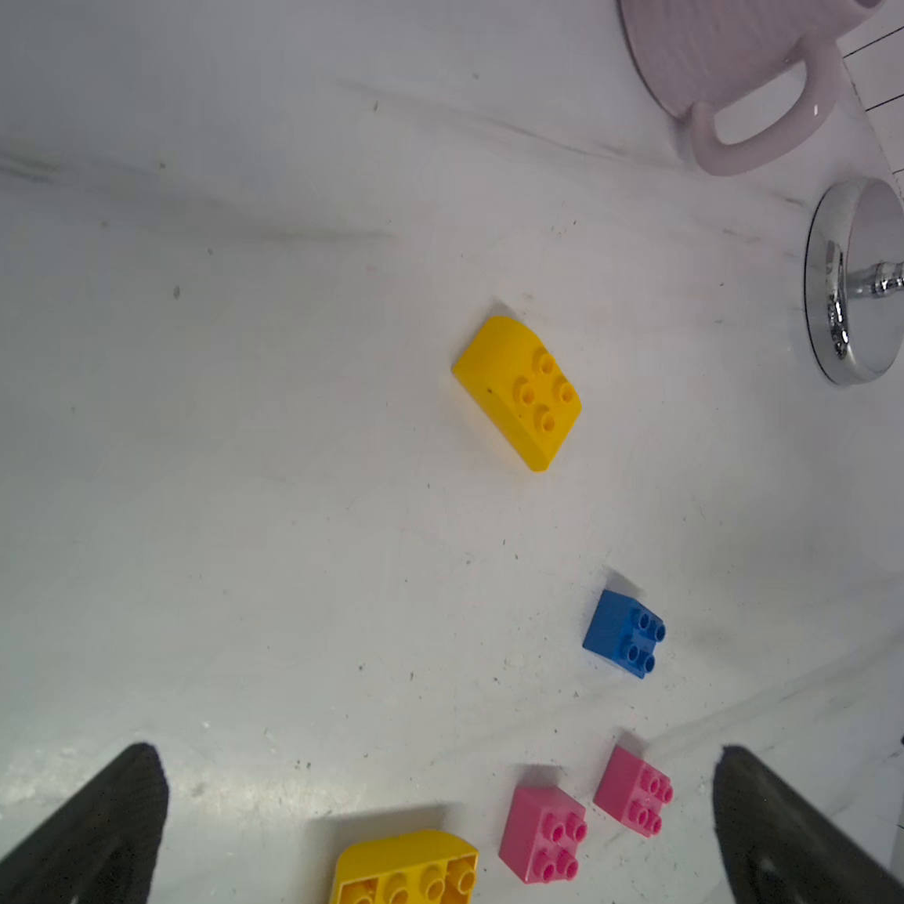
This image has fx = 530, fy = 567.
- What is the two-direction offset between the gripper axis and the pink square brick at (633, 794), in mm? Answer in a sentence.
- It's 105 millimeters right and 187 millimeters down in the gripper's frame.
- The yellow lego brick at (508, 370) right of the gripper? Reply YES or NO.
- YES
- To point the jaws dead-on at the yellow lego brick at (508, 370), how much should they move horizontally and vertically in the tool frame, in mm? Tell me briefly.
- Shift 30 millimeters right and 24 millimeters up.
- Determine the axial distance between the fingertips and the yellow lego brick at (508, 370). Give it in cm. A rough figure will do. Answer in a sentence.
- To be level with the yellow lego brick at (508, 370), the gripper must still advance 15 centimeters.
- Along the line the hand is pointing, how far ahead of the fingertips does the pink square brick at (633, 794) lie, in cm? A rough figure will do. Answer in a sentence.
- Counting only the direction the gripper points, the pink square brick at (633, 794) is ahead of the jaw tips by 12 centimeters.
